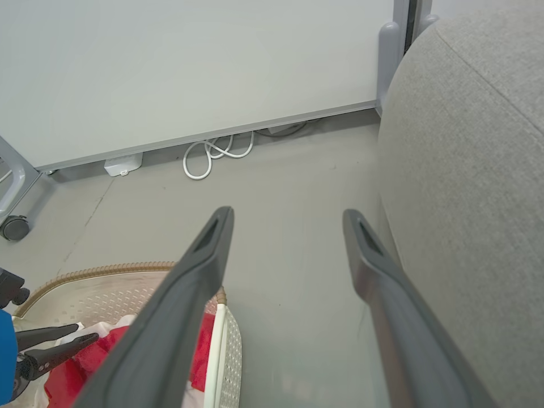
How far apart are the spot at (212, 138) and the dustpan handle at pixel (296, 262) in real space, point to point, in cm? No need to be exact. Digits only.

Not visible

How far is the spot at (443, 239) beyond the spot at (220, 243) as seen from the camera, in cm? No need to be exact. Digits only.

11

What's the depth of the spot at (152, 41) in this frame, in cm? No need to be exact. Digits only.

54

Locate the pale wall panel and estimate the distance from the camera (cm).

(156, 68), 58 cm

